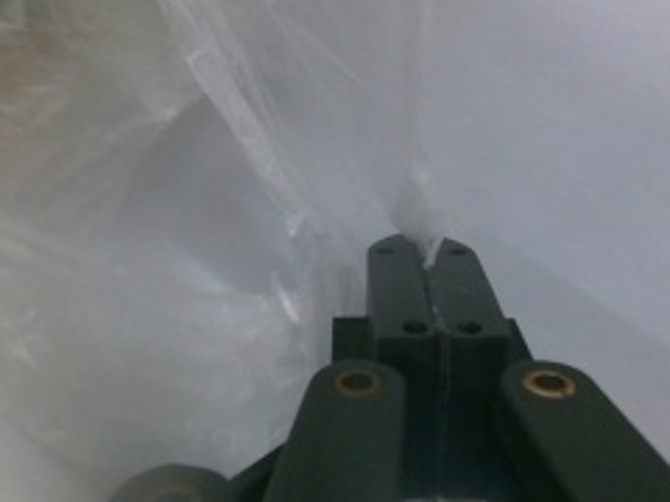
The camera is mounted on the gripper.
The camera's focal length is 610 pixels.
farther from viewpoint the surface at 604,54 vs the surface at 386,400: The surface at 604,54
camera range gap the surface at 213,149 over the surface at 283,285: 2.4 centimeters
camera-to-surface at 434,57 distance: 15.6 centimeters
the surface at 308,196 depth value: 14.6 centimeters
